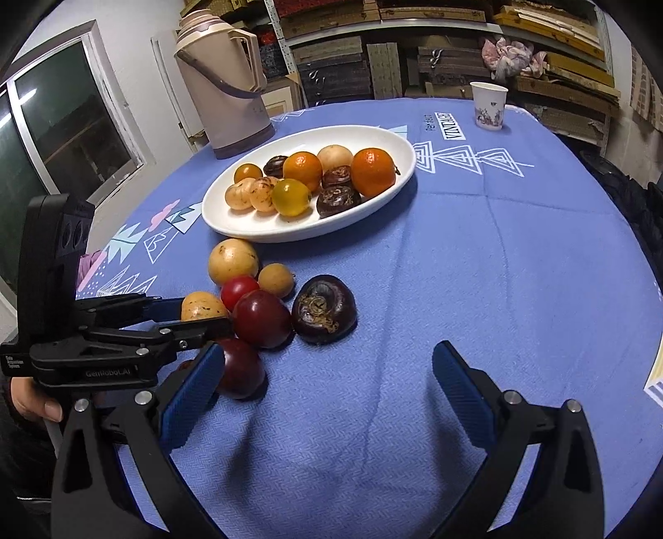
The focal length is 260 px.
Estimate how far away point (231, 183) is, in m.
0.323
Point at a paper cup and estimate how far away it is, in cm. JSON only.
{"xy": [489, 96], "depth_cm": 28.7}
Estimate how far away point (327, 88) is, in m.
1.162
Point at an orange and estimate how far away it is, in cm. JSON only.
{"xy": [371, 167], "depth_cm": 19.8}
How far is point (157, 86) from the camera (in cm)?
94.2
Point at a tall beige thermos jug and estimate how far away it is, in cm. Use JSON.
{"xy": [224, 81], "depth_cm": 36.2}
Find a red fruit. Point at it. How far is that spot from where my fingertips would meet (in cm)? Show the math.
Where the fingertips would meet: at (329, 343), depth ≈ 12.9 cm
Red fruit: at (261, 321), depth ≈ 15.3 cm
Ahead = object depth - fingertip depth = 15.3 - 12.9 = 2.4 cm
Right of the fingertips ≈ -4.2 cm
Down from the fingertips ≈ -0.7 cm
Distance = √(ahead² + right² + down²) = √(2.4² + (-4.2)² + (-0.7)²) = 4.9 cm
